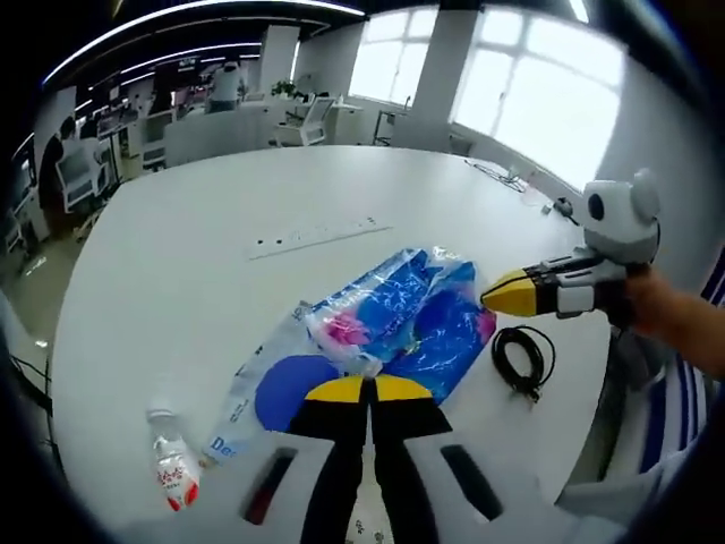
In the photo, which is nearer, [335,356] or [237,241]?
[335,356]

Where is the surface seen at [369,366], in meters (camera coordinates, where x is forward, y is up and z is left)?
(0.124, -0.054, 0.000)

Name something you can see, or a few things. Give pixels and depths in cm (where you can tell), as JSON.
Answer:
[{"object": "white power strip", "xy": [317, 236], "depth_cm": 42.0}, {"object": "blue disc", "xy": [272, 391], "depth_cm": 20.3}, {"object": "big white round table", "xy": [204, 261], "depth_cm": 31.9}, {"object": "small plastic bottle", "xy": [173, 459]}, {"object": "coiled black cable", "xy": [523, 359]}]

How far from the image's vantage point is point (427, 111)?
245.7cm

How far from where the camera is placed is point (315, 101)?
5.837 feet

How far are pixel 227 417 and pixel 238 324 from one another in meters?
0.120

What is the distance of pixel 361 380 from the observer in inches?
4.38

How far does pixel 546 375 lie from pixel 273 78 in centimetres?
615.3

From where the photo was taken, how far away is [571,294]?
13.7 centimetres

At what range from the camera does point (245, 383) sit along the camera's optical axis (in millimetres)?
200

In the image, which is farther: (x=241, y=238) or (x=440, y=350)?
(x=241, y=238)

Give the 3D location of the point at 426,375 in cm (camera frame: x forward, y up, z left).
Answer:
(13.7, -6.7, -3.6)

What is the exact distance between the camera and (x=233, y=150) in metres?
0.767

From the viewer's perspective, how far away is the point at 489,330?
0.175m

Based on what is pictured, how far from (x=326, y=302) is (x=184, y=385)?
0.685 feet

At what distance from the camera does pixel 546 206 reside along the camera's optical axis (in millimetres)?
971

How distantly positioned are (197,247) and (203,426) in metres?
0.296
